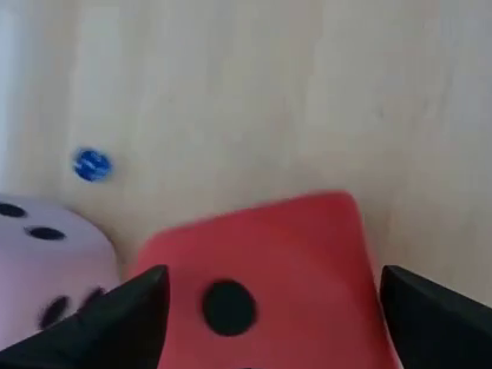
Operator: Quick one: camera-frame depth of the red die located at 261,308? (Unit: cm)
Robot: 11.2 centimetres.
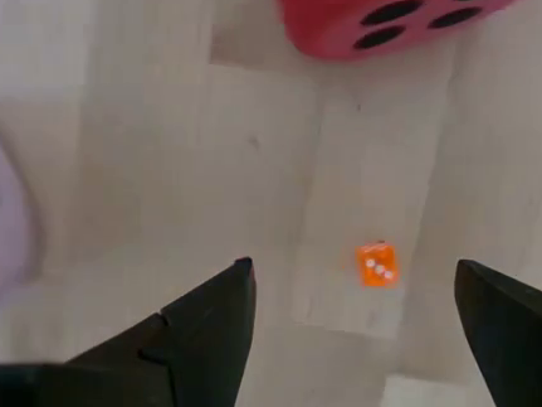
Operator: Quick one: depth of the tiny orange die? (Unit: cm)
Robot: 16.6 centimetres.
